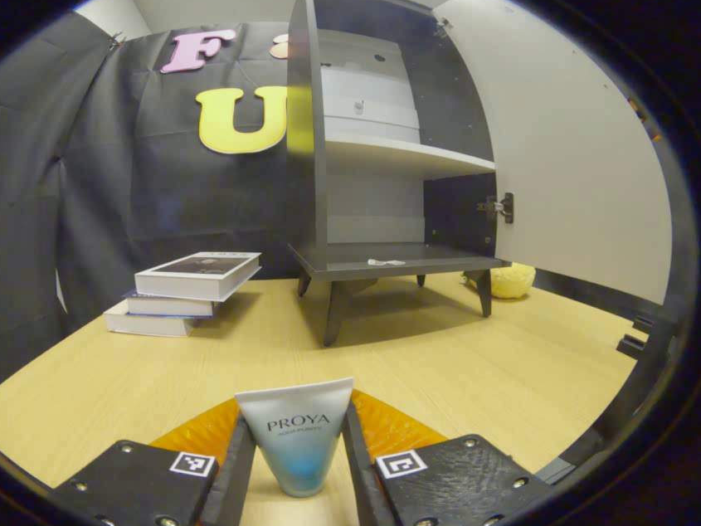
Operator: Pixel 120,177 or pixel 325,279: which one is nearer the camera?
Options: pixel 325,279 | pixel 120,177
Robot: pixel 325,279
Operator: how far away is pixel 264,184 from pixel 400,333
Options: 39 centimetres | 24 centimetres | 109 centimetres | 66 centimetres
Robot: 66 centimetres
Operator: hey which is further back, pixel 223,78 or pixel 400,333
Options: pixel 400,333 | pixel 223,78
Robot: pixel 223,78
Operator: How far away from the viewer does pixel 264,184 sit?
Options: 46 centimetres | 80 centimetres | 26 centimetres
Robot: 80 centimetres
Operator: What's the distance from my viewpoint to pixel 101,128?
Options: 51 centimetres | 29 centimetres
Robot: 51 centimetres
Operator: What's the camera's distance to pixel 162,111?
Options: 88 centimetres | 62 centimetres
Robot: 62 centimetres
